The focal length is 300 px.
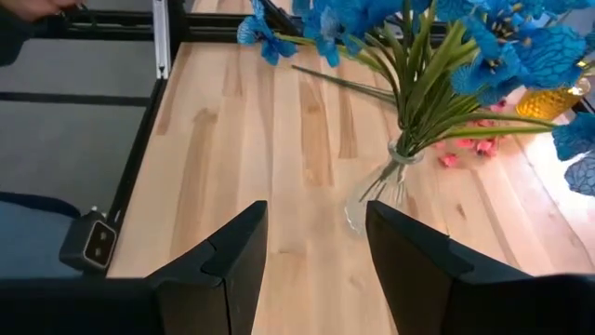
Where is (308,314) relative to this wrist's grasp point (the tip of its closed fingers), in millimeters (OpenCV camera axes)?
(4, 145, 220)

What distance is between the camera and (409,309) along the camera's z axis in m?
0.076

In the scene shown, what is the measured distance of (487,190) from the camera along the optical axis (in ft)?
1.424

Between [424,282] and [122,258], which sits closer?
[424,282]

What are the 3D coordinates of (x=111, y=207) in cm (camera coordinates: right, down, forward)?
(-23.7, 5.5, 38.6)

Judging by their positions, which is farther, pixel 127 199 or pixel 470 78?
pixel 127 199

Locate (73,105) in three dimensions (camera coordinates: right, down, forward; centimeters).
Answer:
(-115.2, -31.0, 155.6)

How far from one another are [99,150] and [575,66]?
1.656 m

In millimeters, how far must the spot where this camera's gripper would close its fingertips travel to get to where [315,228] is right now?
286

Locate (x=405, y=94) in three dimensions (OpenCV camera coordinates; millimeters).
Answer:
(75, -48, 204)

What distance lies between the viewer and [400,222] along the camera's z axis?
0.279ft

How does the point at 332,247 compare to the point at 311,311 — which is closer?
the point at 311,311

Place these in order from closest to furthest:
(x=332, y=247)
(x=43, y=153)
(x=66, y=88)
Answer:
(x=332, y=247)
(x=43, y=153)
(x=66, y=88)

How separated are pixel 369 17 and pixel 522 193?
0.427 m

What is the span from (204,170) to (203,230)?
0.090 meters

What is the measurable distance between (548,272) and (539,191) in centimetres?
12.4

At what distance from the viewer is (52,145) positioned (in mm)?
1411

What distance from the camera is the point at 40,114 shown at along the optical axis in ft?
4.966

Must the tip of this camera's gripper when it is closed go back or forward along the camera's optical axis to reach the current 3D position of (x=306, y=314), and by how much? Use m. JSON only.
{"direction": "forward", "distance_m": 0.220}

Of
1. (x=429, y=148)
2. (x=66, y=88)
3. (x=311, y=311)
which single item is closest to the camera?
(x=311, y=311)

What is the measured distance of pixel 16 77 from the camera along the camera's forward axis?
165.5 centimetres

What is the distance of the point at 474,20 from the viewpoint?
85mm

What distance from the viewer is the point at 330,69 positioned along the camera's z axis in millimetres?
568

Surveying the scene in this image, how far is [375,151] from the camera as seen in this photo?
464mm

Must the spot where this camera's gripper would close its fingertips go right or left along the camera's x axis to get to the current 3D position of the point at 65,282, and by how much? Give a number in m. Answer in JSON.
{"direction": "left", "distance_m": 0.040}

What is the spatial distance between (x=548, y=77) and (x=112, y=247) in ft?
1.336

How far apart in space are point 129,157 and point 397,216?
436 mm
